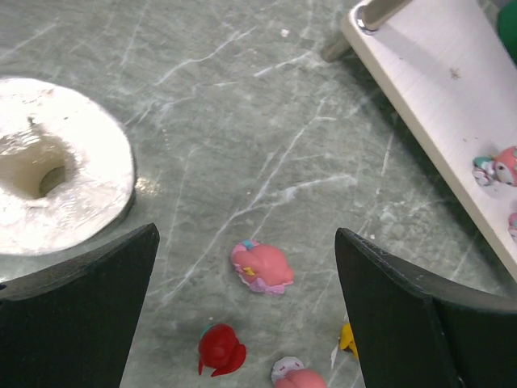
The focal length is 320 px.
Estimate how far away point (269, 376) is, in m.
0.315
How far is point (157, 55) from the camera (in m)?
0.301
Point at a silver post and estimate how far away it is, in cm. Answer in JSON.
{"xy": [374, 14], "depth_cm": 30.0}
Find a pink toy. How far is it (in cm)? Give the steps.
Position in the image: (261, 264)
Edges: (245, 283), (279, 250)
Apparent size = √((279 − 245)² + (283 − 250)²) = 47 px
Real size ≈ 4.1 cm
Distance = focal length × real size ÷ apparent size = 320 × 4.1 ÷ 47 = 27.9 cm
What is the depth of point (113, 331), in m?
0.107
